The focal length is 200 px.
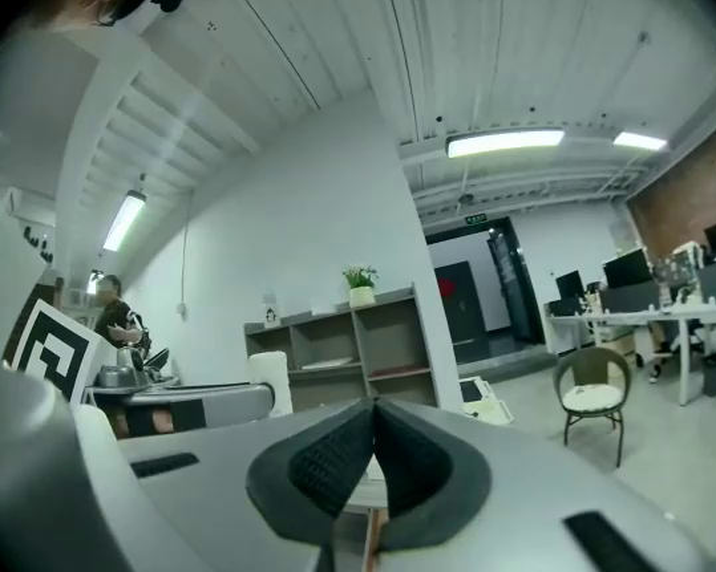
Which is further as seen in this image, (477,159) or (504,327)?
(504,327)

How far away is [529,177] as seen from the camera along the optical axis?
1.836m

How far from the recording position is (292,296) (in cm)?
100.5

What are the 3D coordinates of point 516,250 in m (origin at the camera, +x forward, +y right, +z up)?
(2.555, 2.410, 0.600)

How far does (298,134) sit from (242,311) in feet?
4.139

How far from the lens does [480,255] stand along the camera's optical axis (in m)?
3.430

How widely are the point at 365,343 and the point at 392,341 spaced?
0.362ft

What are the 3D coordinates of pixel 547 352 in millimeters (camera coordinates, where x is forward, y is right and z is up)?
(2084, 2741, -923)

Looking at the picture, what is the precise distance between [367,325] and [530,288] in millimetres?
2934

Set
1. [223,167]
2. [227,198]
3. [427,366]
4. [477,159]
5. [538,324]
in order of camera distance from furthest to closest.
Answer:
[538,324] → [477,159] → [223,167] → [227,198] → [427,366]

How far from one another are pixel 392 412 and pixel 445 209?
3259 mm

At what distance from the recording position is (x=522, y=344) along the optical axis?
8.471ft

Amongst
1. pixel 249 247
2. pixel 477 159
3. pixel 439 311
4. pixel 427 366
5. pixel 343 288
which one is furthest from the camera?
pixel 477 159

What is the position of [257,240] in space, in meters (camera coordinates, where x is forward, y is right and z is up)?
(1.176, -0.620, 0.281)

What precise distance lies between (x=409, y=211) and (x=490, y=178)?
1936 mm

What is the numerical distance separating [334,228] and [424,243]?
1.453 ft

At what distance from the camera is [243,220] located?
1265mm

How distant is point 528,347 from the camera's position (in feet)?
7.839

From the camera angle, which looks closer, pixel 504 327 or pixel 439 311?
pixel 439 311

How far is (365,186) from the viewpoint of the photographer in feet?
3.183

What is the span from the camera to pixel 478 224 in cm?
294.4

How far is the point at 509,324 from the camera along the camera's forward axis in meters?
3.077

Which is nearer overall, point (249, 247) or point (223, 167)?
point (249, 247)
